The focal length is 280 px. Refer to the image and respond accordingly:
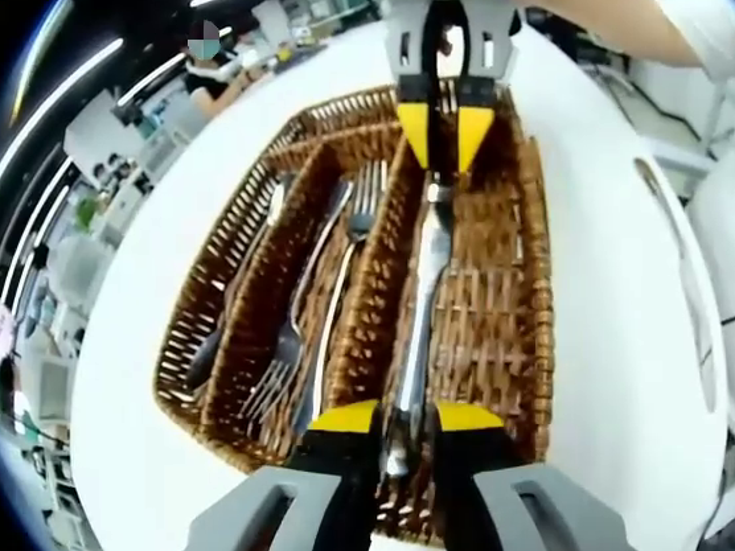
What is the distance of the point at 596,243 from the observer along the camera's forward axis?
13.8cm

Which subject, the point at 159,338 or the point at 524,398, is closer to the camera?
the point at 524,398

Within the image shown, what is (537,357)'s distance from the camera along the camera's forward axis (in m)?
0.085

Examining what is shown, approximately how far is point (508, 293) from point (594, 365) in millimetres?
66

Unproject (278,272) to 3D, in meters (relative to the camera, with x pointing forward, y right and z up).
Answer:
(0.189, -0.062, 0.002)

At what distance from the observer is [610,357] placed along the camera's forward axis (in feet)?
0.342

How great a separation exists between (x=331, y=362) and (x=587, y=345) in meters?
0.149

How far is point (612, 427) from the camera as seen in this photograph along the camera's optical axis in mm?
85

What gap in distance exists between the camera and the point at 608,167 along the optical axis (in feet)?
0.528

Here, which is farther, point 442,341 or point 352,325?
point 442,341

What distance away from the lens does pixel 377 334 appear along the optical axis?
0.141 metres

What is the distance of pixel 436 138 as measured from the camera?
177mm

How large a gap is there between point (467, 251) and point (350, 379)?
10.5 centimetres

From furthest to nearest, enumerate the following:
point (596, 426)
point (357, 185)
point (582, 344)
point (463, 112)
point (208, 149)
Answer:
point (208, 149) > point (357, 185) > point (463, 112) > point (582, 344) > point (596, 426)

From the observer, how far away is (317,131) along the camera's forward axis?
0.321 m

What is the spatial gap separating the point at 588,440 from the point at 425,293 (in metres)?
0.128

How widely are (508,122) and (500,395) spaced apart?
0.182 m

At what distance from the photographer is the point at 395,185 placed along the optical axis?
6.60 inches

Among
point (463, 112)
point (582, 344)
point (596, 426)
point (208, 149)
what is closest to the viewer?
point (596, 426)

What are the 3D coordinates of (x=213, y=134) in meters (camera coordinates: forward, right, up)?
(0.675, -0.476, 0.427)

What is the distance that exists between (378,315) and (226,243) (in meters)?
0.171

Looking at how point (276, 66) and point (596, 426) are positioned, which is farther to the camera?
point (276, 66)

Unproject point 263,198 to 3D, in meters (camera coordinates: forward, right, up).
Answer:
(0.270, -0.109, 0.080)
